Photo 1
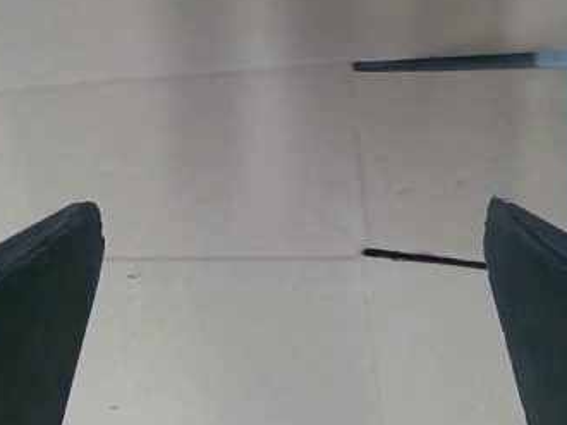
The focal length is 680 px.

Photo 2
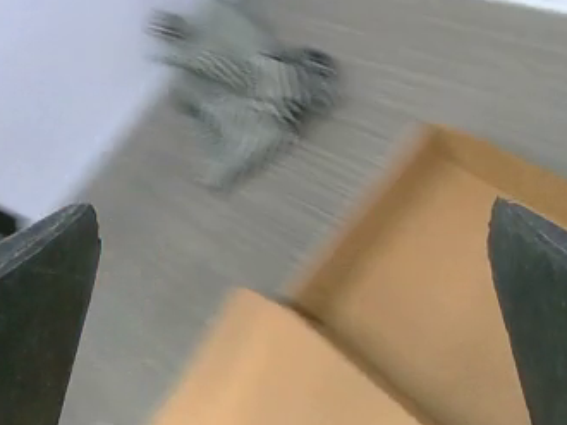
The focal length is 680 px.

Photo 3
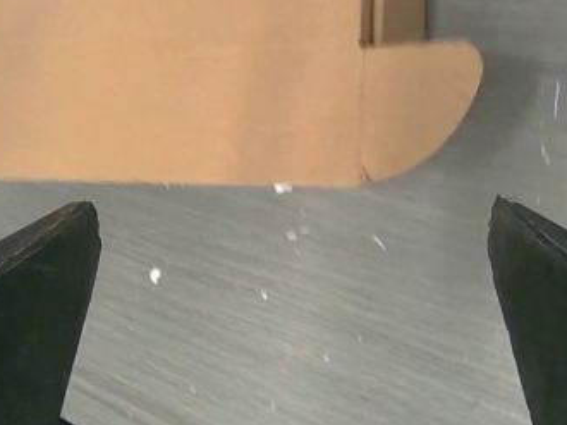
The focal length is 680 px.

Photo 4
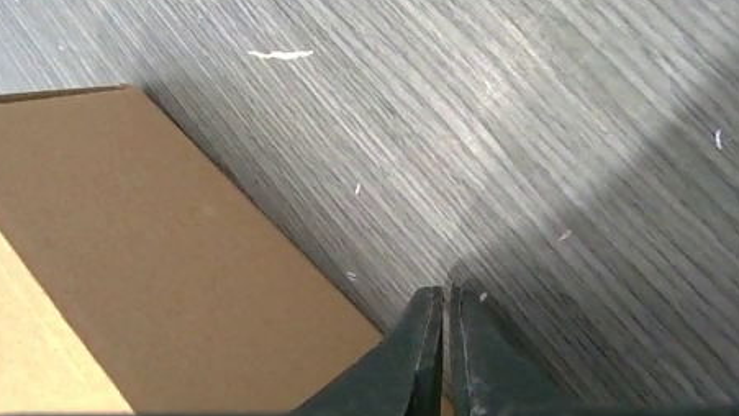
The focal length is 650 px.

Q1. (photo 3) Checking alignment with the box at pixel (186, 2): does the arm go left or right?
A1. Left.

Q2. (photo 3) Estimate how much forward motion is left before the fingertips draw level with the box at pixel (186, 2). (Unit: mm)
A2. 179 mm.

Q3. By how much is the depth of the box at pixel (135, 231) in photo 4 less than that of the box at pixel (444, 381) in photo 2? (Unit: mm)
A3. 319 mm.

